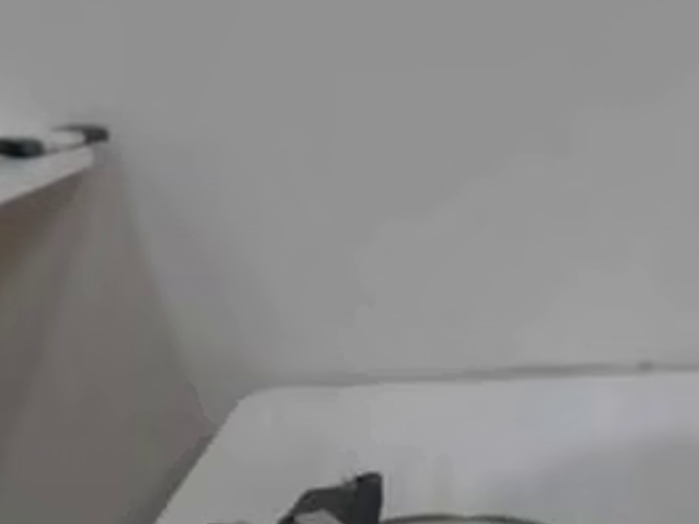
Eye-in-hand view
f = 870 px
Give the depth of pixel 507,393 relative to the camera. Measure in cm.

Depth: 66.7 cm.

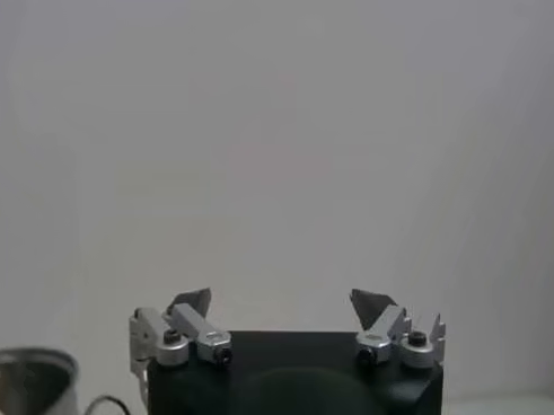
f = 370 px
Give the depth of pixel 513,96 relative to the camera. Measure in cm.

Depth: 49.6 cm.

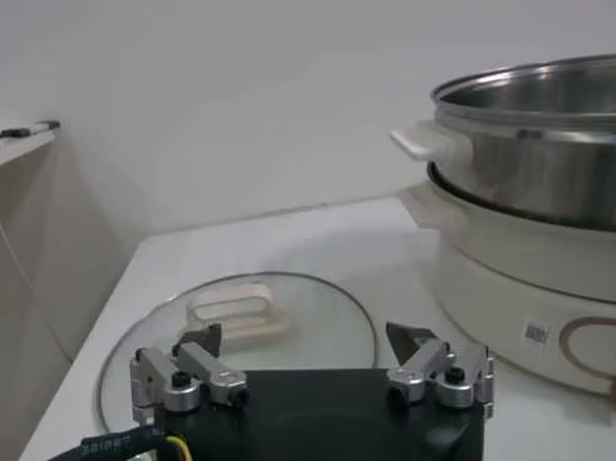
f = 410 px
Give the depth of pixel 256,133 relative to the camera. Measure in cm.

Depth: 68.2 cm.

